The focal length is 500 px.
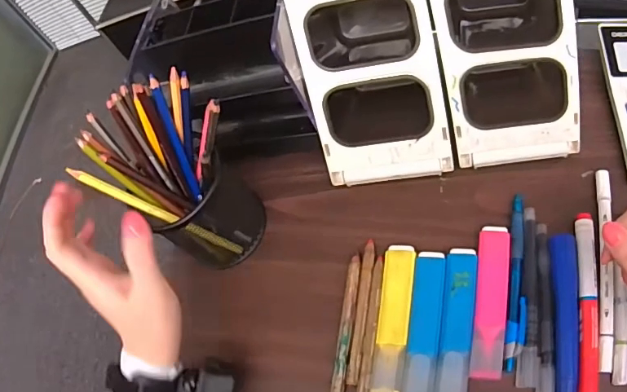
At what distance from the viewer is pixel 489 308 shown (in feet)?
1.150

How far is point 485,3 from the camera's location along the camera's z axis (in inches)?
16.26

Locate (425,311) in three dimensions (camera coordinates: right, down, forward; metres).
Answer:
(0.085, 0.087, 0.364)

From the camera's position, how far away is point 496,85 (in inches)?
16.66

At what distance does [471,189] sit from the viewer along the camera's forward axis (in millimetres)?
408

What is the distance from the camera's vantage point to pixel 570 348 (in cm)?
31.3

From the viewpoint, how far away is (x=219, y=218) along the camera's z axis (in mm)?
445

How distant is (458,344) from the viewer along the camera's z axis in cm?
34.3

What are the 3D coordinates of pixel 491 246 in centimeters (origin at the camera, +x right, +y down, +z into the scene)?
(13.9, 3.8, 37.2)

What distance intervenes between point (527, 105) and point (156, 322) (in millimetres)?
329

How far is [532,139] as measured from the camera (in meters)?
0.376

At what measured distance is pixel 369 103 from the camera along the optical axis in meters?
0.490

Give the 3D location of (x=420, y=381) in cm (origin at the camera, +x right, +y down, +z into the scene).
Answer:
(7.8, 13.4, 34.0)
